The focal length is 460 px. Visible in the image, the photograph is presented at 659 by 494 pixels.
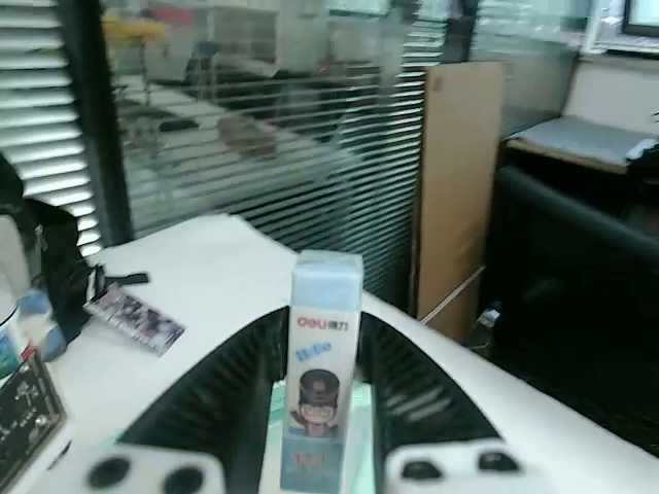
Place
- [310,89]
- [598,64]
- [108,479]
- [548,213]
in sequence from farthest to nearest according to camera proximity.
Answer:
[598,64] > [310,89] > [548,213] > [108,479]

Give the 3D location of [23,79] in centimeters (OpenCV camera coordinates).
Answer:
(-39.2, -20.8, 57.5)

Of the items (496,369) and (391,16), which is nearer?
(496,369)

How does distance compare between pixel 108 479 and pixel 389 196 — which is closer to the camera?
pixel 108 479

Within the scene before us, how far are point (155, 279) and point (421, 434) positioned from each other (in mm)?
649

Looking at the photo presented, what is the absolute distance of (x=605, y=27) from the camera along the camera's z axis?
1.704 meters

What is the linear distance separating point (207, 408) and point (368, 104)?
1.053 m

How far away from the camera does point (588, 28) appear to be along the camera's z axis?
1.747m

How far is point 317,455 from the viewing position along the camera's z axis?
0.135 meters

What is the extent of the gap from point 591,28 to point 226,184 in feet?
5.286

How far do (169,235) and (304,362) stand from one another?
0.720 metres

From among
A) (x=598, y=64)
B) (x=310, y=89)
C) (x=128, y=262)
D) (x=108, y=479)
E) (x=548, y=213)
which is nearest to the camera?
(x=108, y=479)

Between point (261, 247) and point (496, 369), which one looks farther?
point (261, 247)

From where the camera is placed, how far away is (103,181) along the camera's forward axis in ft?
2.219

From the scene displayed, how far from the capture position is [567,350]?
622 millimetres

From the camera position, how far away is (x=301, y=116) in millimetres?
943

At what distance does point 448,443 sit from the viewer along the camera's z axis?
0.268 ft

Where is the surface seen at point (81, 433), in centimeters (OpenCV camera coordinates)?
(-24.2, 17.6, 43.9)

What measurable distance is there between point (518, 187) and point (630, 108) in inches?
59.63

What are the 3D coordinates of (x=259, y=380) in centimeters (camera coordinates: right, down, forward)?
(-1.7, 2.9, 10.3)

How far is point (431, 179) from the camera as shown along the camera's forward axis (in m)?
1.214

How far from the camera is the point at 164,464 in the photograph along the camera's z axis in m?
0.070

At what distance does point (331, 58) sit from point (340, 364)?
0.922 meters
